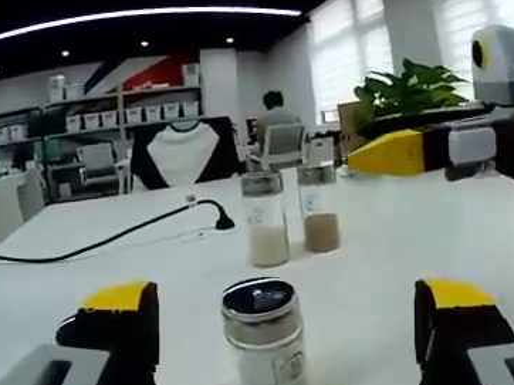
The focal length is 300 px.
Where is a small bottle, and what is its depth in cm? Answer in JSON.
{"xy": [261, 188], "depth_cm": 36.6}
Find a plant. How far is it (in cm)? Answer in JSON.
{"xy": [423, 88], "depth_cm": 85.4}
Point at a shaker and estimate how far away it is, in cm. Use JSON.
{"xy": [261, 318], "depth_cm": 13.5}
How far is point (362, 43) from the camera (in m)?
3.337
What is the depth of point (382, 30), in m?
3.005
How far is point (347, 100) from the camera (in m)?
3.789
